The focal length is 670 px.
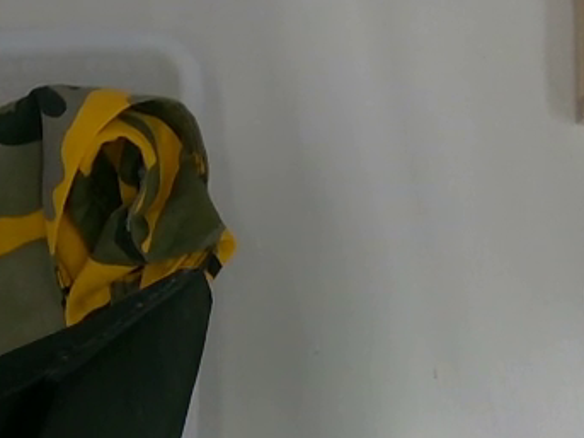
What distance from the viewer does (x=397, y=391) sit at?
0.463 meters

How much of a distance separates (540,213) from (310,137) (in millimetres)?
184

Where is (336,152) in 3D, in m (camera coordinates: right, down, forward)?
(0.034, -0.051, 0.508)

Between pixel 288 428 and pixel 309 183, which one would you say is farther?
pixel 309 183

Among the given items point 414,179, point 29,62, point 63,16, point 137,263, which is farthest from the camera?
point 63,16

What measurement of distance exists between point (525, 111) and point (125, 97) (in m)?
0.298

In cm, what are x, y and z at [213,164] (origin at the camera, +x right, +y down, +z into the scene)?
(-5.8, -4.2, 51.8)

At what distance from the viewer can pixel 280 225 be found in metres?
0.500

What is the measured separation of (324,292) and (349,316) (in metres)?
0.025

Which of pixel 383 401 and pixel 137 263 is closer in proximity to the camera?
pixel 137 263

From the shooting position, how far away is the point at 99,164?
0.388 meters

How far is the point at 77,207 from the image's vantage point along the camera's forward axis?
39.1 cm

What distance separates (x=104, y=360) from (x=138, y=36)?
0.361m

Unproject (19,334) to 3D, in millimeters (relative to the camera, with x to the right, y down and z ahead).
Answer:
(-170, 73, 449)

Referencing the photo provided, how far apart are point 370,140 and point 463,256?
0.372 feet

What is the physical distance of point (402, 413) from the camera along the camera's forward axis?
459 millimetres

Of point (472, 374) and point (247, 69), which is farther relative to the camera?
point (247, 69)

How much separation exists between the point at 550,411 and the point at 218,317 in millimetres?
244

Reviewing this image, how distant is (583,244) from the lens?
1.540 feet

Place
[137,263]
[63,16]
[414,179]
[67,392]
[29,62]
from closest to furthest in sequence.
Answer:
[67,392]
[137,263]
[29,62]
[414,179]
[63,16]

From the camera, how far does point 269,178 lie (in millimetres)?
510

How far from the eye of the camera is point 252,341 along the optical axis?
1.587ft

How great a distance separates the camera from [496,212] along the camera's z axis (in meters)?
0.483
